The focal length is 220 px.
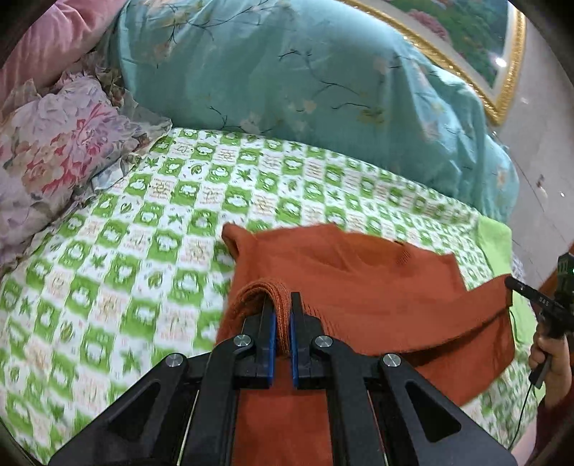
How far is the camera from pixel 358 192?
41.0 cm

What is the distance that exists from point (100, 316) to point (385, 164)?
55.7 centimetres

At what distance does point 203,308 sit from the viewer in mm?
216

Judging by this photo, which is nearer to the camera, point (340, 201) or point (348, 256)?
point (348, 256)

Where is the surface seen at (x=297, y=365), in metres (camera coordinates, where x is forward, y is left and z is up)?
(0.069, -0.005, -0.043)

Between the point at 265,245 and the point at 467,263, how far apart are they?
1.712 feet

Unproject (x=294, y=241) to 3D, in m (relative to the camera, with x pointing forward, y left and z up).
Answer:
(0.297, -0.015, 0.000)

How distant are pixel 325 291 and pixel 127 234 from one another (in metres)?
0.261

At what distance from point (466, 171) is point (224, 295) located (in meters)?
0.682

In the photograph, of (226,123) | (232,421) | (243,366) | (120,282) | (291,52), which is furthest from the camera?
(226,123)

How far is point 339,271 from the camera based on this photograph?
0.948ft

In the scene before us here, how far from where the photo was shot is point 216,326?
0.208 metres

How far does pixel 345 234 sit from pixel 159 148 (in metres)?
0.342

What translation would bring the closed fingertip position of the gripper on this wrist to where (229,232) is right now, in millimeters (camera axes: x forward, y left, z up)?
(131, 64, 46)

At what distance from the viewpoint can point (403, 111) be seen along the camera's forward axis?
34.3 centimetres

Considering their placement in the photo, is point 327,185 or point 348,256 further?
point 327,185

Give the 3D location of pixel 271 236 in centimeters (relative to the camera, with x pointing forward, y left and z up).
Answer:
(29.5, 1.5, 0.7)

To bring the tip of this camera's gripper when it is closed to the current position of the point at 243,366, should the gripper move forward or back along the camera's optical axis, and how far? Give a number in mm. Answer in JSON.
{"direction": "back", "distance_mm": 62}

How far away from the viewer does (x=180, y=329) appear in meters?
0.192

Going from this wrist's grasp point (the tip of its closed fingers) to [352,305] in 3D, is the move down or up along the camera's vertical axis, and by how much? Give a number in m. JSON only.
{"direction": "down", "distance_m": 0.043}

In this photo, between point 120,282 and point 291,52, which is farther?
point 291,52

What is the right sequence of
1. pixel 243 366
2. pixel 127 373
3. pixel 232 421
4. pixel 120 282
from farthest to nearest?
pixel 120 282 > pixel 127 373 > pixel 243 366 > pixel 232 421

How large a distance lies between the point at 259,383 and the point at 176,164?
0.346 meters

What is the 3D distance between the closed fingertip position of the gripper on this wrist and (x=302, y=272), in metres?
0.145

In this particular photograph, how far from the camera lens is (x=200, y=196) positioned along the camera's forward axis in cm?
30.1

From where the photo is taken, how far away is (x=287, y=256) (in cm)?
28.2

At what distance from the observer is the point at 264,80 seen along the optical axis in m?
0.306
